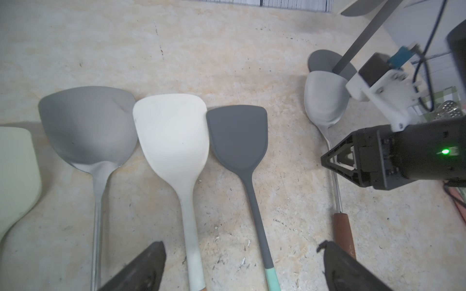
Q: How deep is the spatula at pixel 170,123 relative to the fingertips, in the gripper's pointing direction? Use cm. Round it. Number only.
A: 14
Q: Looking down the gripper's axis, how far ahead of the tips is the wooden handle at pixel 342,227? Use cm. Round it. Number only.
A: 10
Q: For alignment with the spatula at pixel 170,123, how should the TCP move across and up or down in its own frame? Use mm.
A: left by 86, up by 27
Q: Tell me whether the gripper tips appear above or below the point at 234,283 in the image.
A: above
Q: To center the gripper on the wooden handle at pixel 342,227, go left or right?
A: right
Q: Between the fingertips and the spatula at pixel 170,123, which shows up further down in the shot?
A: the fingertips
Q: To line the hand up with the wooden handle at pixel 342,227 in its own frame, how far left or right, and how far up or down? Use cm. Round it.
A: right by 15, down by 11
